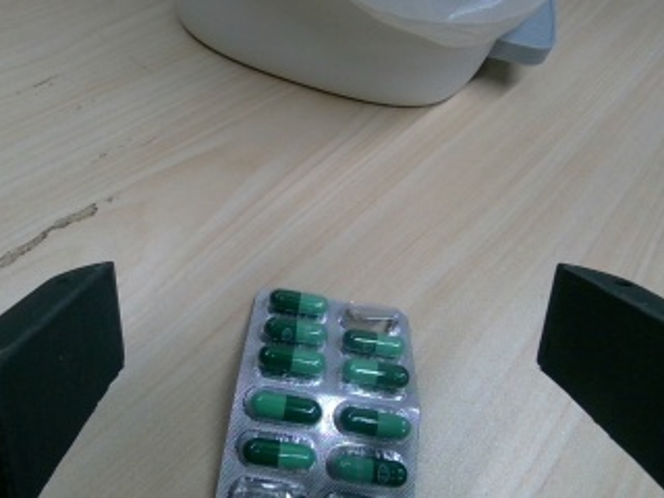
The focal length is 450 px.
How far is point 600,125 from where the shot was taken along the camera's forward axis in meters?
0.27

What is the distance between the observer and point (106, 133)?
0.20 meters

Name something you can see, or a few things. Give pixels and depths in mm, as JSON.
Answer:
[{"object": "blister pack", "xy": [322, 405], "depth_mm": 140}]

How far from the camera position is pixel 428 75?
0.737 feet

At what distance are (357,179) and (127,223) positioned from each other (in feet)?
0.34

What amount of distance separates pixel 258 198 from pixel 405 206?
67 mm

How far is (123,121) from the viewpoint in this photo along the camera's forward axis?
0.659ft

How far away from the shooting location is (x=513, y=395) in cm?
16.8

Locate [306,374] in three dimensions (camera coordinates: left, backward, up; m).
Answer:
(0.009, -0.144, -0.040)

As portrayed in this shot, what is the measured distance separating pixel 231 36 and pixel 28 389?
0.21m

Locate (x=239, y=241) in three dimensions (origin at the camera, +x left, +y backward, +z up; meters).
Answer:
(0.037, -0.178, 0.003)

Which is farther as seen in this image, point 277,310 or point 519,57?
point 519,57

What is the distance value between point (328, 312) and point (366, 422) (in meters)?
0.04

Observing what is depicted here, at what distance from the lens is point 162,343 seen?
0.493 ft

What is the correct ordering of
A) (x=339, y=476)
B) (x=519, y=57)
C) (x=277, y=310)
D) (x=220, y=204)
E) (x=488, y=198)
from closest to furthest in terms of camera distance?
(x=339, y=476) < (x=277, y=310) < (x=220, y=204) < (x=488, y=198) < (x=519, y=57)

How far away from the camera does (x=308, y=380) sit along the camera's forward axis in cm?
14.4

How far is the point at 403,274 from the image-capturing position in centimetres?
18.7

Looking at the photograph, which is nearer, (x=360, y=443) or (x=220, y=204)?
(x=360, y=443)
